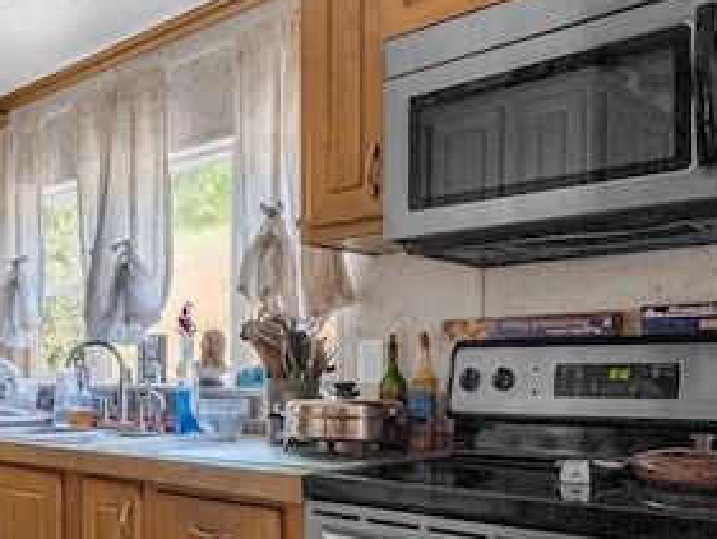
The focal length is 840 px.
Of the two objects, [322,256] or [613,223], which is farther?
[322,256]

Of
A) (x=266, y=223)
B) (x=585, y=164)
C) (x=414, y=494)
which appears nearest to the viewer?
(x=414, y=494)

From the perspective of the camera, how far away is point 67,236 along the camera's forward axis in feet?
11.5

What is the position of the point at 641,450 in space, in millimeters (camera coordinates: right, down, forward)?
(570, 382, 1824)

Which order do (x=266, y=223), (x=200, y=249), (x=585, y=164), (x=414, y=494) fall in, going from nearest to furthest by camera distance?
(x=414, y=494) → (x=585, y=164) → (x=266, y=223) → (x=200, y=249)

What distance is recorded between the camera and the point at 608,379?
189 centimetres

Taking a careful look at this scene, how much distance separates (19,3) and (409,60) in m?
1.66

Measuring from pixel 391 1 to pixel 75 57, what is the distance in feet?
5.85

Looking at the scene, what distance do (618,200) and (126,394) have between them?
184 cm

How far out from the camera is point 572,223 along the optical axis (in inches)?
68.6

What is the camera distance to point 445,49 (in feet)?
6.13

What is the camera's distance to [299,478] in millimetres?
1584

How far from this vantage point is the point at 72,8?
2921 mm

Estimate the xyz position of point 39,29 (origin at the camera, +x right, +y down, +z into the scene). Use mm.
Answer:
(-1162, -867, 3039)

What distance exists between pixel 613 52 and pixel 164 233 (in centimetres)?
169

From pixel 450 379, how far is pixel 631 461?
1.77 feet

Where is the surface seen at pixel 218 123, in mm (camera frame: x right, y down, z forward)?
(-487, -485, 2905)

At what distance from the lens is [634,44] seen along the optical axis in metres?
1.65

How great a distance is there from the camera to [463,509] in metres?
1.36

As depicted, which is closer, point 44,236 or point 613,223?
point 613,223

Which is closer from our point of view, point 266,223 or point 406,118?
point 406,118

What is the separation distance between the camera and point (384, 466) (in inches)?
68.1

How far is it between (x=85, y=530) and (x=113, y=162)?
1.53 meters
